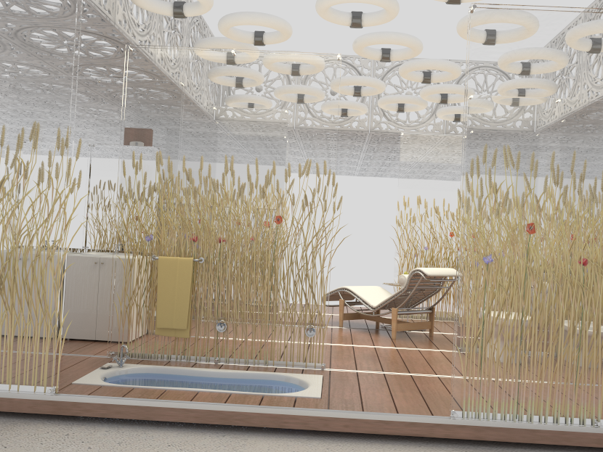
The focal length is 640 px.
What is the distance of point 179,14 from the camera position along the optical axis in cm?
574

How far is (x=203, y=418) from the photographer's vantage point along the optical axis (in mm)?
4072

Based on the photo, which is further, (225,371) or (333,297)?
(333,297)

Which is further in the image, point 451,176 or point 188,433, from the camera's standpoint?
point 451,176

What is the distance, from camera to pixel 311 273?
528cm

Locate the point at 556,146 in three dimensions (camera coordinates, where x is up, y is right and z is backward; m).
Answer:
(0.50, 1.58, -3.96)

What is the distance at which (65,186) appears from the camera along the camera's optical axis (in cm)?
412

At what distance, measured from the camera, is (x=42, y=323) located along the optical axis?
411cm

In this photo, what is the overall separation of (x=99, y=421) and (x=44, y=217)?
1350 mm

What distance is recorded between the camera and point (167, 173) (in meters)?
5.36

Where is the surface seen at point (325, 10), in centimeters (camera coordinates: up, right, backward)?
(183, 21, -543)

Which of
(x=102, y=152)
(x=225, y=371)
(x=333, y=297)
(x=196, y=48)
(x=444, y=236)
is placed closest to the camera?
(x=225, y=371)

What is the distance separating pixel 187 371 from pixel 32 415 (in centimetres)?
119

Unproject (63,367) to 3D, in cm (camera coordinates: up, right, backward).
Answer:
(-107, -180, -493)

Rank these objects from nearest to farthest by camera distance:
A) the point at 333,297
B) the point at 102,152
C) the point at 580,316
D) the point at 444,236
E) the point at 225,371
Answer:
the point at 580,316 < the point at 225,371 < the point at 102,152 < the point at 333,297 < the point at 444,236

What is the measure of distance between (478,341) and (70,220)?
269 cm

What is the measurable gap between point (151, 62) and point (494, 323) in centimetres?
344

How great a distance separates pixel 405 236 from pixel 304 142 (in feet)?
13.2

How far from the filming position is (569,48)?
13.0 ft

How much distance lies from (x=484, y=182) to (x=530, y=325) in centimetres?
93

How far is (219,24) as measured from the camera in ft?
19.9

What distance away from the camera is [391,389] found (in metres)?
4.71

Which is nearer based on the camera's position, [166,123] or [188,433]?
[188,433]
